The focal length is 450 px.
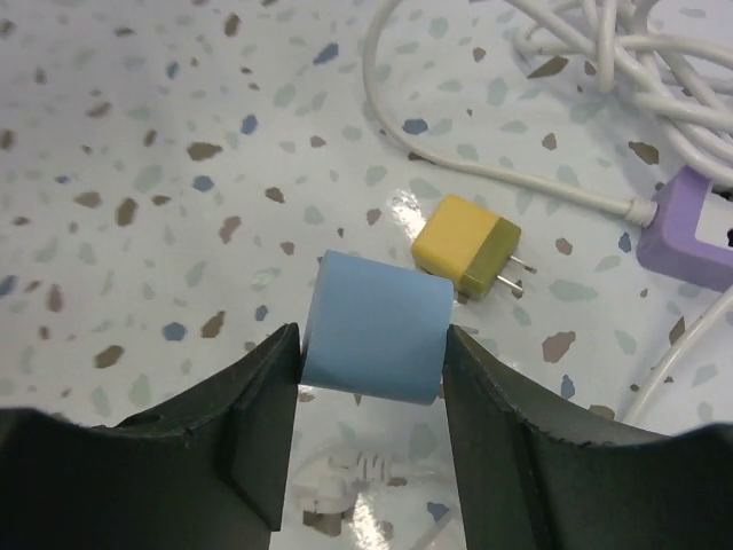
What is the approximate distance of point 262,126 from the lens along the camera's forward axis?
30.4 cm

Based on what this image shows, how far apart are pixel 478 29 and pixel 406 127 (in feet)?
0.281

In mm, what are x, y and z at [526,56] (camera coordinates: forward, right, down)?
(280, 94, -141)

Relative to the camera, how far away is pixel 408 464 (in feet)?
0.753

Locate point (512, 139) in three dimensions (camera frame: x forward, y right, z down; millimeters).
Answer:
(269, 82, -86)

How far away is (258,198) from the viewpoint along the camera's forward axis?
0.289 meters

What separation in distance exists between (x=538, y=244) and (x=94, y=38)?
14.85 inches

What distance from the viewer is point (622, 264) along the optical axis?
0.239m

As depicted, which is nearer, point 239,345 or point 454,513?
point 454,513

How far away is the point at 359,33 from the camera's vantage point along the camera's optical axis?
0.312 metres

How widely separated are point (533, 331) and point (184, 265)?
0.698ft

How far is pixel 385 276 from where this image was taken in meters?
0.139

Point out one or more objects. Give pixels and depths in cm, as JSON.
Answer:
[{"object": "counter", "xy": [139, 139], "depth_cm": 32.0}, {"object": "blue plug", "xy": [376, 327], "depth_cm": 13.3}, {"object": "yellow plug", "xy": [464, 245], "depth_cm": 22.8}]

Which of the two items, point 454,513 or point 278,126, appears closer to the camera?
point 454,513

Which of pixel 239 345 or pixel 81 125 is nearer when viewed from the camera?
pixel 239 345

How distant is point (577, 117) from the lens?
0.872 feet

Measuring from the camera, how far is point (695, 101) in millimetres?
239

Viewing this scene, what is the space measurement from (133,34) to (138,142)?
10.2cm
